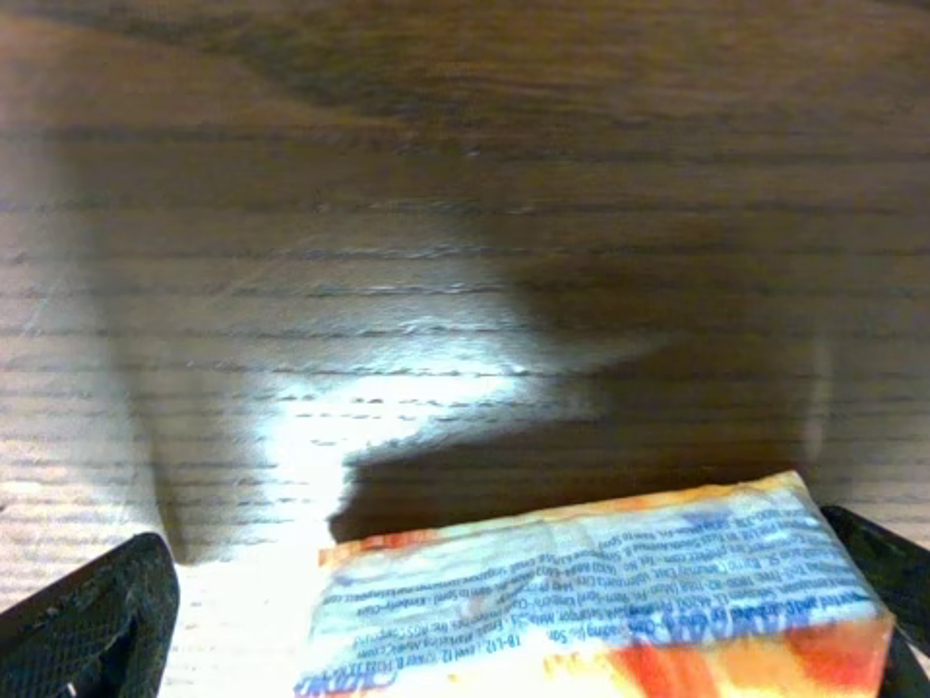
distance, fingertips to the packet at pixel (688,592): 3.2 cm
